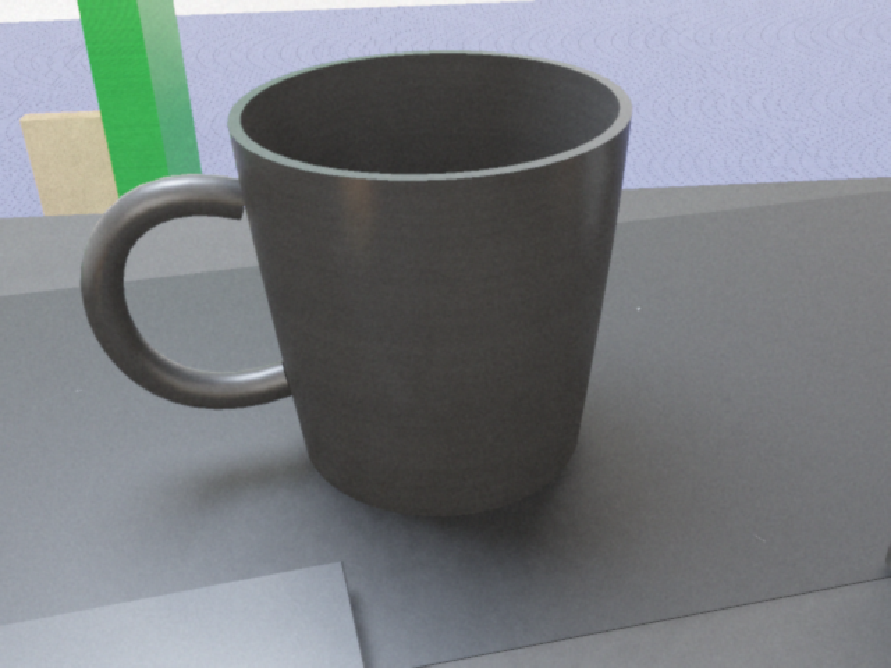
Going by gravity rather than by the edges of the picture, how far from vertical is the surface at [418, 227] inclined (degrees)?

3°.

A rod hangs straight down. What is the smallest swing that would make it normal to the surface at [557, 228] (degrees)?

86°.

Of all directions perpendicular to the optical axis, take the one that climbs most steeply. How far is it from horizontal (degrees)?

59°.

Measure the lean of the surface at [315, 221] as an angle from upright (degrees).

3°.

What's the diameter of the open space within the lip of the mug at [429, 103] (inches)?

4 in.

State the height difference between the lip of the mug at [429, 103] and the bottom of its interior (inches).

4 in.

